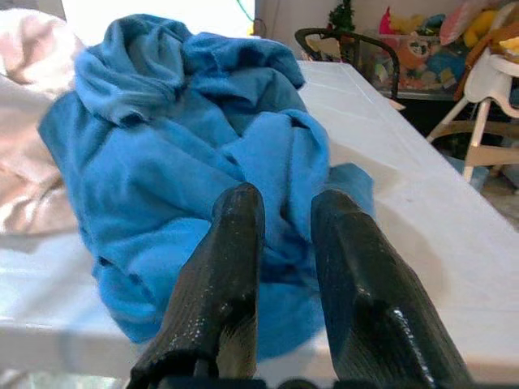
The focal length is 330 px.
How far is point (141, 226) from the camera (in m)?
0.160
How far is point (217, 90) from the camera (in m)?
0.230
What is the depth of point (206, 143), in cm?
19.2
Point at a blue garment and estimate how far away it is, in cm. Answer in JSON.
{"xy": [175, 117], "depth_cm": 20.9}
